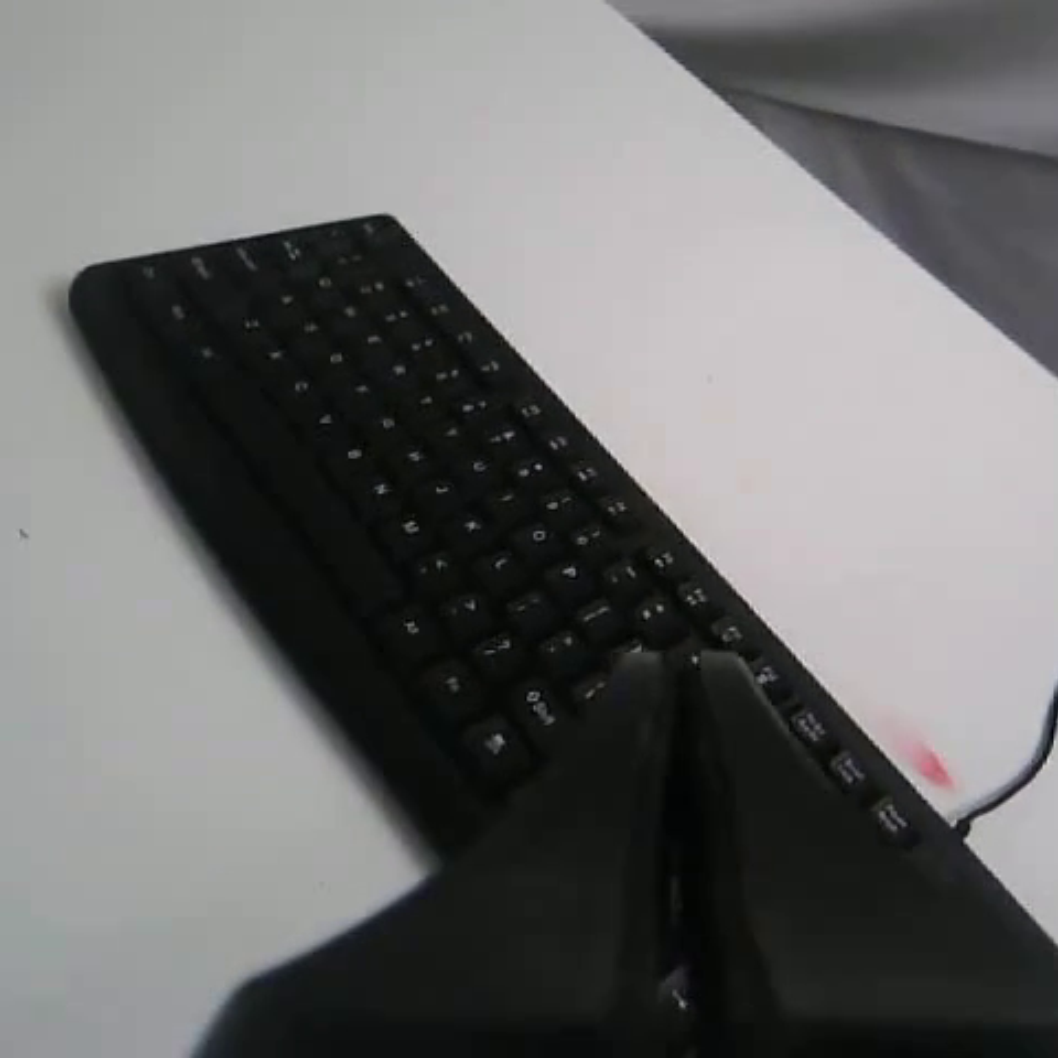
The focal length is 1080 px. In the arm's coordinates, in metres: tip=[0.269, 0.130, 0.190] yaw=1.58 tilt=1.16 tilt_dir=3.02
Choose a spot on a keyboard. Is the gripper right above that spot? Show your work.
Keyboard: pixel (382, 463)
Where the gripper would land: below the image
Gap right in the image ≈ -0.047 m
Gap up in the image ≈ 0.221 m
Image right, in the arm's axes = (cos(yaw), sin(yaw)) = (cos(1.58), sin(1.58)) = (-0.009, 1.000)
Image up, in the arm's axes = (-sin(yaw), cos(yaw)) = (-1.000, -0.009)
Move = gap right × image right + gap up × image up = -0.047 × (-0.009, 1.000) + 0.221 × (-1.000, -0.009) = (-0.221, -0.049) m
Goal = tip + move = (0.269, 0.130) + (-0.221, -0.049) = (0.048, 0.081) m
Length of the move = √((-0.221)² + (-0.049)²) = 0.226 m
Lined up (within 0.02 m)? 0.226 ≥ 0.02, so no
